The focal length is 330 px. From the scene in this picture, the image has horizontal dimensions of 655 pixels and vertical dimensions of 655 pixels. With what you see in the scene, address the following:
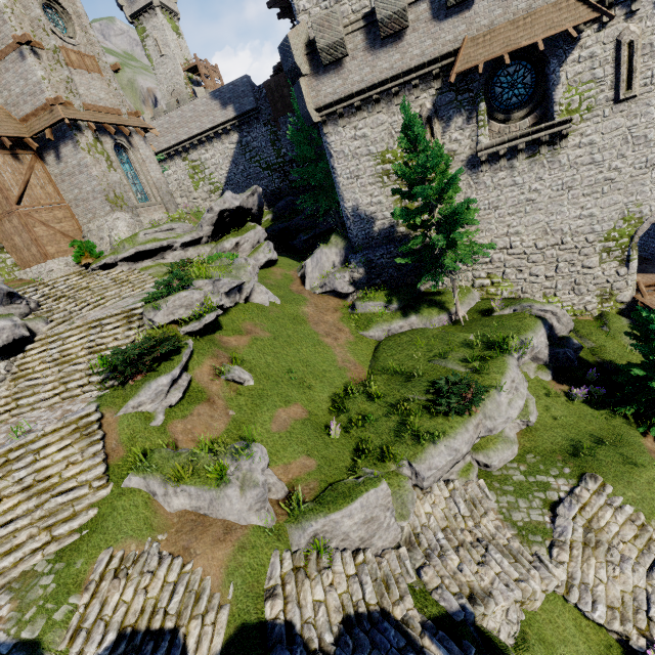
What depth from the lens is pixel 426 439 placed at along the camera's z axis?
11.5 metres

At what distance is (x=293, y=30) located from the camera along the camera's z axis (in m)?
16.2

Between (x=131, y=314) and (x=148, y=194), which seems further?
(x=148, y=194)

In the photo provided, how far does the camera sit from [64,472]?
8719mm

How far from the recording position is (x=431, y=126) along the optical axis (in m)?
17.2

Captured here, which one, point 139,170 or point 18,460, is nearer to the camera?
point 18,460

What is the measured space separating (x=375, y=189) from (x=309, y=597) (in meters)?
18.7

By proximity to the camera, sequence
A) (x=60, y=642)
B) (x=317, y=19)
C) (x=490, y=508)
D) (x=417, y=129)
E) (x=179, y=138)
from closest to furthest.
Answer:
(x=60, y=642)
(x=490, y=508)
(x=417, y=129)
(x=317, y=19)
(x=179, y=138)

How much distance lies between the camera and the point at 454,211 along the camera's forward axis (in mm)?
14445

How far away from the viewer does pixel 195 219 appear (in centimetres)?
3050

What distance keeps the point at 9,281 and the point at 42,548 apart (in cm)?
1780

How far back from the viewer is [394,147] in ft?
59.3

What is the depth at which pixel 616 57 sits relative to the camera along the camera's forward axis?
14578mm

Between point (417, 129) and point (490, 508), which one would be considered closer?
point (490, 508)

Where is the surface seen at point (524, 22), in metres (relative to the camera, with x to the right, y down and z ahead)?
(8.62, -13.37, 14.34)

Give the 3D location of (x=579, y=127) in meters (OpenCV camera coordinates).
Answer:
(12.26, -9.73, 15.92)

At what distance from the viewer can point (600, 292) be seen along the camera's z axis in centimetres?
1844

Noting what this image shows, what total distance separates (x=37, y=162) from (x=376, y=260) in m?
20.9

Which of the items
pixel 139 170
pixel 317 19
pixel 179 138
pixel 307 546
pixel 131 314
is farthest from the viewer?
pixel 179 138

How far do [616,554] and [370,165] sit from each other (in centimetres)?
1936

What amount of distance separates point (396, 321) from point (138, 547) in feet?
47.1

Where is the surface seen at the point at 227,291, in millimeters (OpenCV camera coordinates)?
(-4868, -1772, 15977)

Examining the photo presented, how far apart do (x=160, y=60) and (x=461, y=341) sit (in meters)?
64.2
